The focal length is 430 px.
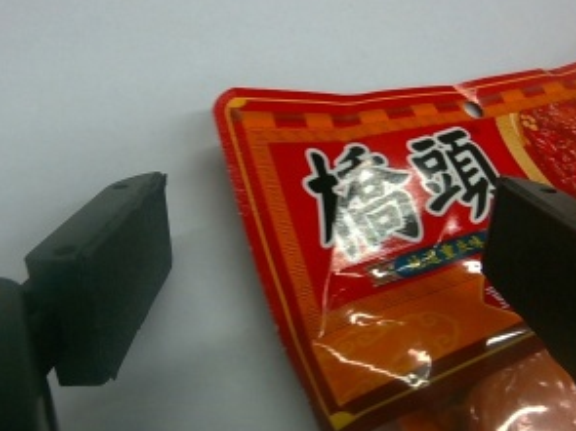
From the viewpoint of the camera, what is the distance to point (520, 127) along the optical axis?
146 millimetres

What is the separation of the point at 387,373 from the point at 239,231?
0.165 ft

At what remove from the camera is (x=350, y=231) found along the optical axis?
110 mm

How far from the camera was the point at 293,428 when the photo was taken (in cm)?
9.4

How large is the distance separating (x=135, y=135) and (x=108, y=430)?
0.238ft

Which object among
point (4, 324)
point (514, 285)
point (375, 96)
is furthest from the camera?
point (375, 96)

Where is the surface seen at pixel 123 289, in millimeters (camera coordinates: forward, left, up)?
(77, 29, -13)

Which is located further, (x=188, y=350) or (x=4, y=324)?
(x=188, y=350)

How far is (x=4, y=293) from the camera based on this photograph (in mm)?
65

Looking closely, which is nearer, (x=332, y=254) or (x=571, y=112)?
(x=332, y=254)

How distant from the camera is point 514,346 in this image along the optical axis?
0.098 m

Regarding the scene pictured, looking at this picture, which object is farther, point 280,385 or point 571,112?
point 571,112

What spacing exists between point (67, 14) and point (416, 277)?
12.7 centimetres

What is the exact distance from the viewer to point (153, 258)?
88 millimetres

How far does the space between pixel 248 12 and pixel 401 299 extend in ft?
0.358

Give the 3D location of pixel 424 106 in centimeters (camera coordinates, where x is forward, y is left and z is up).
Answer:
(14.0, -4.6, 3.6)

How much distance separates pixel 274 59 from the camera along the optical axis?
14.0cm

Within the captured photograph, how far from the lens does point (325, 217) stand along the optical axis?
110 mm

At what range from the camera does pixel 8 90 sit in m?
0.114

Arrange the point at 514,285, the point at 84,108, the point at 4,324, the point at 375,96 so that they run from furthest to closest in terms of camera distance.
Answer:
the point at 375,96, the point at 84,108, the point at 514,285, the point at 4,324

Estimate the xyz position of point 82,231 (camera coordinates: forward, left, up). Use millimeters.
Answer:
(72, 34, -3)
